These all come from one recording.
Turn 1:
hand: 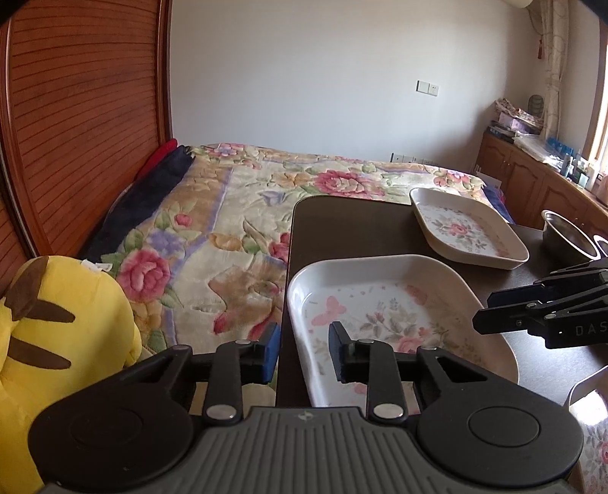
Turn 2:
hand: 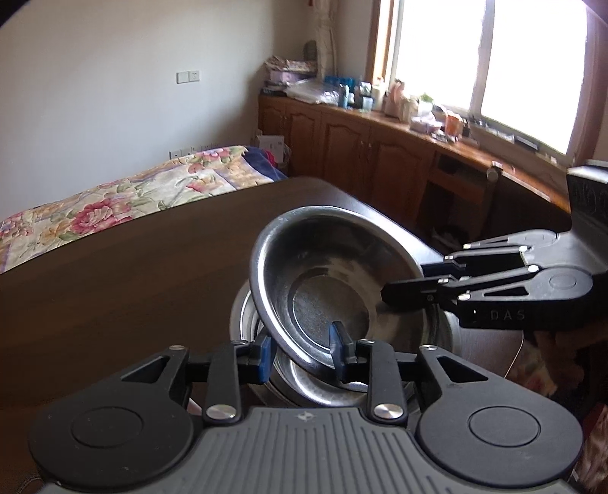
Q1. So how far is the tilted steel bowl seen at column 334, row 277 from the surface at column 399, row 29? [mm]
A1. Around 2014 mm

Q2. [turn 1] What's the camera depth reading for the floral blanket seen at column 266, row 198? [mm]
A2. Around 845 mm

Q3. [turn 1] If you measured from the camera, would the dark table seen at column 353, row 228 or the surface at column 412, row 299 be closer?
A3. The surface at column 412, row 299

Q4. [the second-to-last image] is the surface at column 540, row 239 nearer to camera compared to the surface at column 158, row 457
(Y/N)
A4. N

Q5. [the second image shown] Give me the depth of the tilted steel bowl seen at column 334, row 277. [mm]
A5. Around 209 mm

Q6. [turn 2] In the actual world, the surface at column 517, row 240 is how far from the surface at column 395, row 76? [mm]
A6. Around 1896 mm

